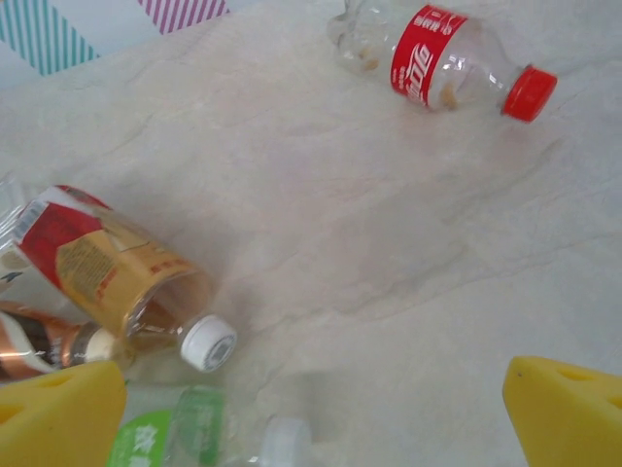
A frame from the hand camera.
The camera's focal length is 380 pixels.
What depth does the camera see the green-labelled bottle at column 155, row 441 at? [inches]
About 7.5 in from the camera.
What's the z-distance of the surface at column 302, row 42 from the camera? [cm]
The depth is 35.8 cm.
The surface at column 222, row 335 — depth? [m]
Depth: 0.221 m.
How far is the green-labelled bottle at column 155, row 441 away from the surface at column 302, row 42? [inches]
Roughly 13.3 in.
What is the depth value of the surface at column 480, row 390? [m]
Looks like 0.209 m.
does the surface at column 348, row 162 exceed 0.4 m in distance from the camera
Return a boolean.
False
